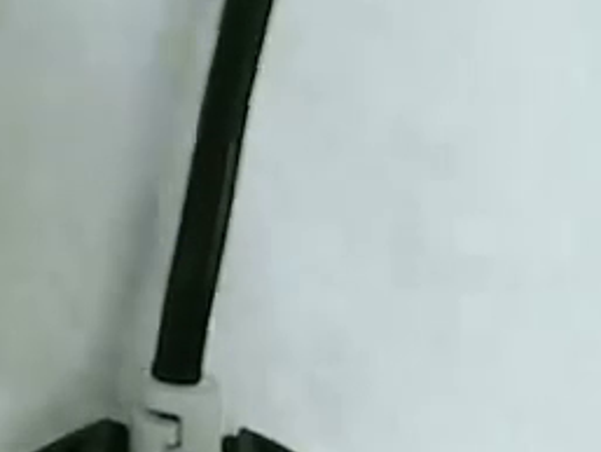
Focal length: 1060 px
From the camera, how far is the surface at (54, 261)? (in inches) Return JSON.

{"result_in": 5.4}

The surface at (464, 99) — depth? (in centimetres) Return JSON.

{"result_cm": 13.4}

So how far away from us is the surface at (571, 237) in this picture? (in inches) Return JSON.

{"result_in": 5.6}

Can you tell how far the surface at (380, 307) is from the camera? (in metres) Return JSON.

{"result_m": 0.144}

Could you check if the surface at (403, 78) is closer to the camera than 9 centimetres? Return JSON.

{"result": false}

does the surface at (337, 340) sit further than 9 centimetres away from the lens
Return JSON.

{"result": true}

